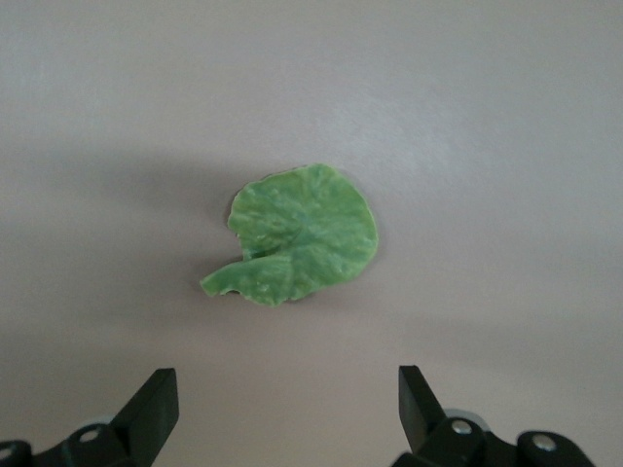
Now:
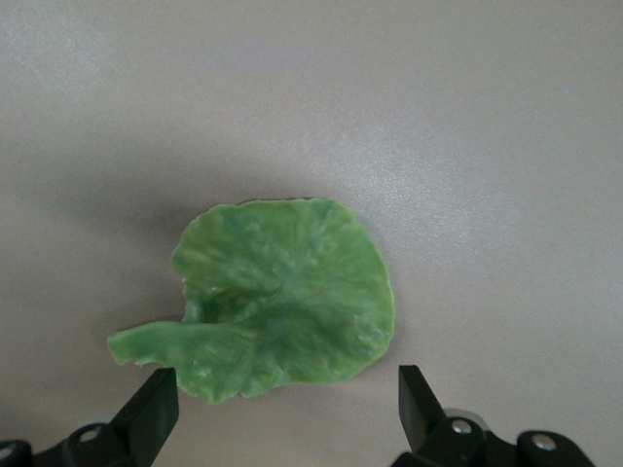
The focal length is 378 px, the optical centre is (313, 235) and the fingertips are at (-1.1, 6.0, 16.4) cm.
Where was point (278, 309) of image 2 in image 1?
[301, 241]
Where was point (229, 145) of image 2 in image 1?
[246, 143]
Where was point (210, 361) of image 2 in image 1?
[267, 280]
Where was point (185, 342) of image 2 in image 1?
[249, 272]
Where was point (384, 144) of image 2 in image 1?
[347, 119]
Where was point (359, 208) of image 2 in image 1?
[339, 164]
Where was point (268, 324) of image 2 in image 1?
[297, 251]
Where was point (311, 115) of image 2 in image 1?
[295, 110]
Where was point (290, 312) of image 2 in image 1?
[310, 241]
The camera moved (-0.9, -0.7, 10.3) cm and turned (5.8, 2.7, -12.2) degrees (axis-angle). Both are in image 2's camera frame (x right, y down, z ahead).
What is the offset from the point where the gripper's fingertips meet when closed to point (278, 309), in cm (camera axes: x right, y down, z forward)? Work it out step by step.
Match in image 1: (301, 241)
Lens distortion: small
Corrected for the turn = (301, 241) rotated by (-5.8, -2.7, 12.2) degrees = (278, 275)
Parallax in y = 275 − 309 = -34 px
Pixels from centre = 275 − 235 = 40 px
Depth = (focal length × move down − pixels from centre × move ahead) / parallax = (378 × (-0.7) − 40 × 10.3) / (-34) = (-264.6 − 412) / (-34) = -676.6 / (-34) = 19.9 cm
Right of the camera = (x − centre x) × depth / focal length = (278 − 313) × 19.9 / 378 = -1.8 cm
Down from the camera = (y − centre y) × depth / focal length = (309 − 235) × 19.9 / 378 = 3.9 cm
From the fingertips = (right, down, depth) − fingertips = (-1.8, 3.9, 19.9) − (-1.1, 6.0, 16.4) = (-0.7, -2.1, 3.5) cm
Between the fingers? no
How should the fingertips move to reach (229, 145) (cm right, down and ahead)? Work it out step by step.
Match in image 1: (246, 143)
Lens distortion: small
Corrected for the turn = (246, 143) rotated by (-5.8, -2.7, 12.2) degrees = (246, 168)
Parallax in y = 168 − 145 = 23 px
Pixels from centre = 168 − 235 = -67 px
Depth = (focal length × move down − pixels from centre × move ahead) / parallax = (378 × (-0.7) − (-67) × 10.3) / 23 = (-264.6 − (-690.1)) / 23 = 425.5 / 23 = 18.5 cm
Right of the camera = (x − centre x) × depth / focal length = (229 − 313) × 18.5 / 378 = -4.1 cm
Down from the camera = (y − centre y) × depth / focal length = (145 − 235) × 18.5 / 378 = -4.4 cm
From the fingertips = (right, down, depth) − fingertips = (-4.1, -4.4, 18.5) − (-1.1, 6.0, 16.4) = (-3.0, -10.4, 2.1) cm
Between the fingers? no
